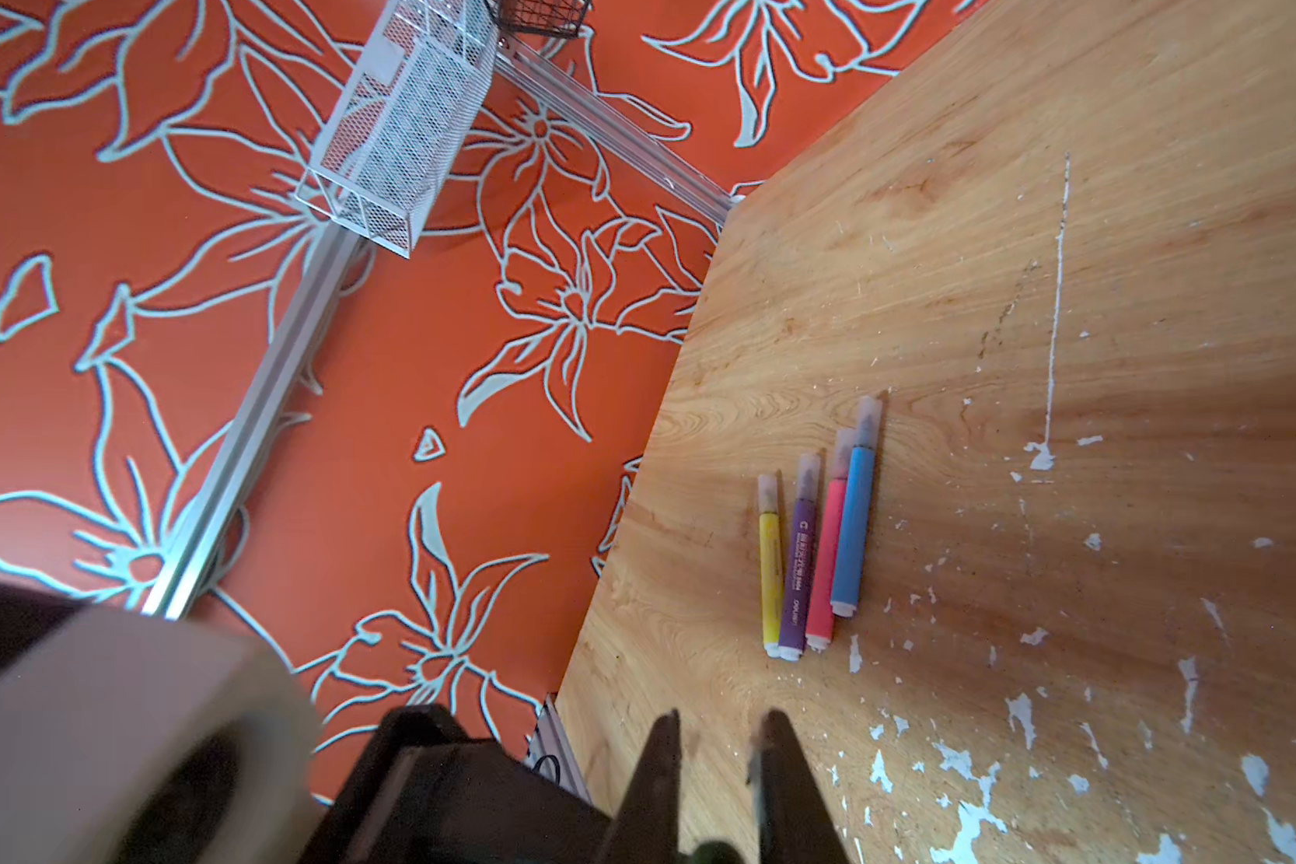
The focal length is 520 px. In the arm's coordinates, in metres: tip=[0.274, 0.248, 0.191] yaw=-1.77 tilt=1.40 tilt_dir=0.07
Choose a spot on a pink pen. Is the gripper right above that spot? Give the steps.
Pink pen: at (819, 616)
Going straight down, the gripper lands at: (715, 739)
Offset right in the picture: about -0.127 m, after correcting for the viewing angle (in raw pixels, the point is right of the landing spot)
Offset up in the picture: about 0.122 m
Picture right, in the arm's axes = (cos(yaw), sin(yaw)) = (cos(-1.77), sin(-1.77)) = (-0.198, -0.980)
Picture up, in the arm's axes = (-sin(yaw), cos(yaw)) = (0.980, -0.198)
Move = offset right * picture right + offset up * picture up = -0.127 * (-0.198, -0.980) + 0.122 * (0.980, -0.198) = (0.145, 0.100) m
Target = tip + move = (0.274, 0.248) + (0.145, 0.100) = (0.419, 0.348) m
Length of the move = sqrt(0.145^2 + 0.100^2) = 0.176 m
Lined up (within 0.02 m)? 0.176 >= 0.02, so no
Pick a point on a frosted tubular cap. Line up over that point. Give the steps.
Frosted tubular cap: at (766, 480)
Going straight down, the gripper lands at: (715, 739)
Offset right in the picture: about -0.161 m, after correcting for the viewing angle (in raw pixels, the point is right of the landing spot)
Offset up in the picture: about 0.247 m
Picture right, in the arm's axes = (cos(yaw), sin(yaw)) = (cos(-1.77), sin(-1.77)) = (-0.198, -0.980)
Picture up, in the arm's axes = (-sin(yaw), cos(yaw)) = (0.980, -0.198)
Move = offset right * picture right + offset up * picture up = -0.161 * (-0.198, -0.980) + 0.247 * (0.980, -0.198) = (0.274, 0.109) m
Target = tip + move = (0.274, 0.248) + (0.274, 0.109) = (0.548, 0.357) m
Length of the move = sqrt(0.274^2 + 0.109^2) = 0.295 m
Lined up before the move (within 0.02 m)? 0.295 >= 0.02, so no
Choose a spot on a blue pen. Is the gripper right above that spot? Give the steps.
Blue pen: at (871, 408)
Going straight down, the gripper lands at: (715, 739)
Offset right in the picture: about -0.054 m, after correcting for the viewing angle (in raw pixels, the point is right of the landing spot)
Offset up in the picture: about 0.231 m
Picture right, in the arm's axes = (cos(yaw), sin(yaw)) = (cos(-1.77), sin(-1.77)) = (-0.198, -0.980)
Picture up, in the arm's axes = (-sin(yaw), cos(yaw)) = (0.980, -0.198)
Move = offset right * picture right + offset up * picture up = -0.054 * (-0.198, -0.980) + 0.231 * (0.980, -0.198) = (0.237, 0.007) m
Target = tip + move = (0.274, 0.248) + (0.237, 0.007) = (0.511, 0.255) m
Length of the move = sqrt(0.237^2 + 0.007^2) = 0.237 m
Lined up (within 0.02 m)? 0.237 >= 0.02, so no
